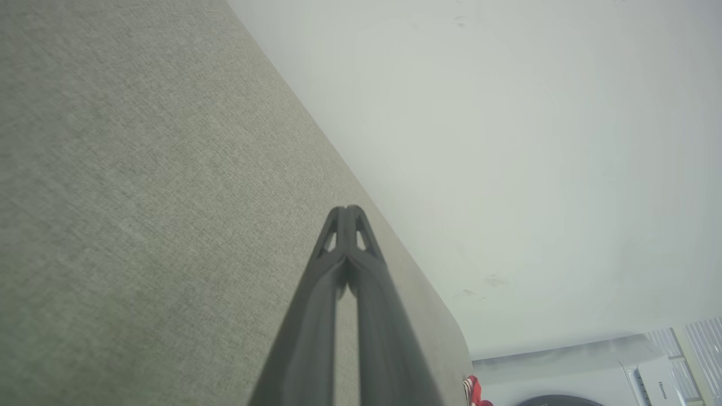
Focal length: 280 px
| farthest of the surface at 464,253 and the surface at 62,234 | the surface at 464,253 |
| camera-to-surface at 482,20 distance | 47 cm |
| the surface at 646,295 behind the surface at 227,204 (depth) | 63 cm |
| which farther the surface at 517,249 or the surface at 601,166 | the surface at 517,249 |
